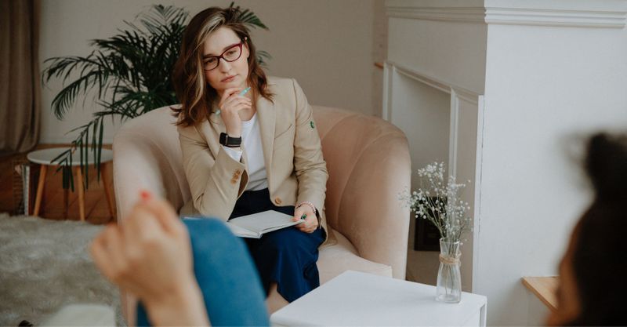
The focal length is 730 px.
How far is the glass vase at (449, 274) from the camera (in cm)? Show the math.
Edges: (449, 241), (449, 303)
True size: about 15.0 cm
Size in the image = 303 - 241 = 62 px
Depth = focal length * true size / size in the image = 730 * 15.0 / 62 = 176.6 cm
